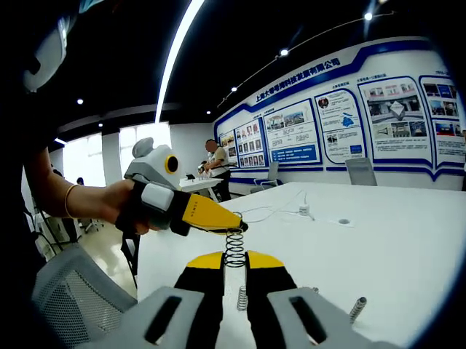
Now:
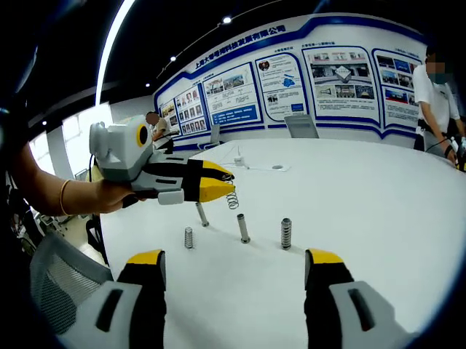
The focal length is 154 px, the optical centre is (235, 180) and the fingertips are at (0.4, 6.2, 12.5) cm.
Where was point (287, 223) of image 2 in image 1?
[363, 303]
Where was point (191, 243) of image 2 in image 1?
[245, 304]
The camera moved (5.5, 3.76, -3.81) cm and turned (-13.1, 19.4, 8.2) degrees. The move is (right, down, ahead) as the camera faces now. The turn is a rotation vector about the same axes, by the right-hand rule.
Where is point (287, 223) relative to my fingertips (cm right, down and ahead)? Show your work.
In image 1: (363, 303)
Lens distortion: too large to triangulate
Estimated depth ≈ 20.0 cm
Right of the camera ≈ 7.3 cm
Down from the camera ≈ 6.1 cm
Offset = (right, down, depth) - fingertips = (7.3, 6.1, 20.0) - (0.4, 6.2, 12.5) = (6.9, -0.1, 7.5) cm
Between the fingers? no
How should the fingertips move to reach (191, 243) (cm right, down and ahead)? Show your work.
In image 1: (245, 304)
Lens distortion: too large to triangulate
Estimated depth ≈ 27.0 cm
Right of the camera ≈ -8.5 cm
Down from the camera ≈ 12.2 cm
Offset = (right, down, depth) - fingertips = (-8.5, 12.2, 27.0) - (0.4, 6.2, 12.5) = (-8.9, 6.0, 14.5) cm
Between the fingers? no
